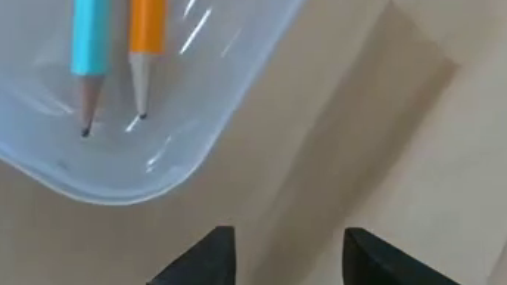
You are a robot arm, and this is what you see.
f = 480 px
- I need the distance from the fingertips to the orange pencil near (148, 0). In centimeters, please.
- ~6 cm
- The gripper must shift which way to line up with the light blue pencil near (90, 8), left or right?
- left
- How far vertically does the light blue pencil near (90, 8) sit from the gripper's forward line, in the gripper's own frame in centimeters?
- up 5 cm
